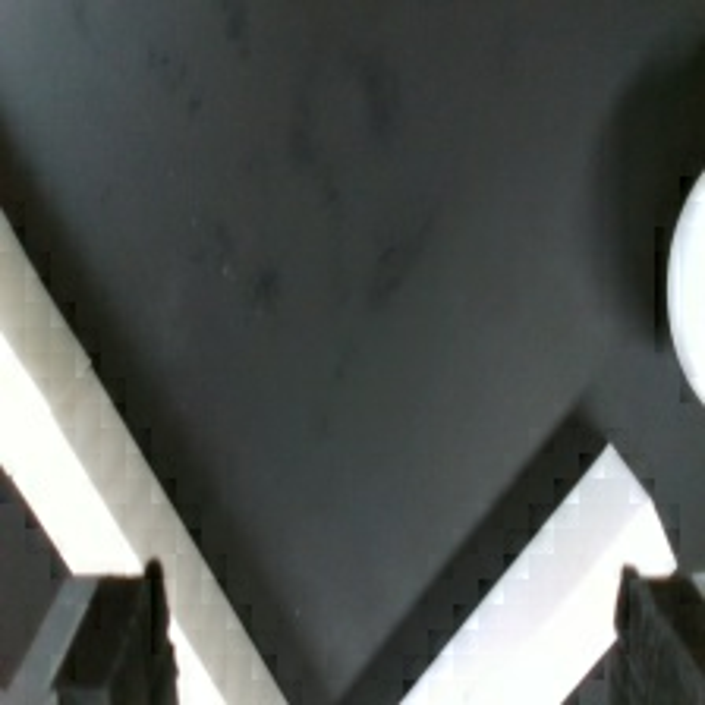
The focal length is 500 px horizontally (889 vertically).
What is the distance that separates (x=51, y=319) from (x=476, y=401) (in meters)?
0.167

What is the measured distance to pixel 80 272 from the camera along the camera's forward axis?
0.192 meters

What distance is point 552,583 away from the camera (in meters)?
0.197

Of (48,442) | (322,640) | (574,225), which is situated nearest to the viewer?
(48,442)

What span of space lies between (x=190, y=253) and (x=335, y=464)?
7.5cm

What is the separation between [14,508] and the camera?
0.206m

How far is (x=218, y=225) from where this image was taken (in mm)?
191

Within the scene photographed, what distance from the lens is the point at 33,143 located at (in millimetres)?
183

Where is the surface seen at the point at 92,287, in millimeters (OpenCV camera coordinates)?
(-102, -13, 193)

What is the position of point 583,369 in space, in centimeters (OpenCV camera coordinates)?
(9.4, 0.5, 20.6)

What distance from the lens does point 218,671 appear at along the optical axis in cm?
19.8

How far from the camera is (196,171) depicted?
187 millimetres

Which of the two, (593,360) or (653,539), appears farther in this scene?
(593,360)

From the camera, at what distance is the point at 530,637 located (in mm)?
191

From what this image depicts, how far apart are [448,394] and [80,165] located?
0.493ft

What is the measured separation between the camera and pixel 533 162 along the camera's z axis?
19.2cm

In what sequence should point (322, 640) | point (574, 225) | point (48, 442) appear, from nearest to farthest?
1. point (48, 442)
2. point (574, 225)
3. point (322, 640)

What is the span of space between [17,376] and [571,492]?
0.700 feet

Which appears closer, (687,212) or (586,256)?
(687,212)

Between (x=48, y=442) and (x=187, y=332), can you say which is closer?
(x=48, y=442)

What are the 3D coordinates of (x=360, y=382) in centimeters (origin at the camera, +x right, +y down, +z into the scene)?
(0.1, 0.8, 20.3)

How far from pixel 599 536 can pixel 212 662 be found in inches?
6.00

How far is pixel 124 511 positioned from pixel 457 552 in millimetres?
136
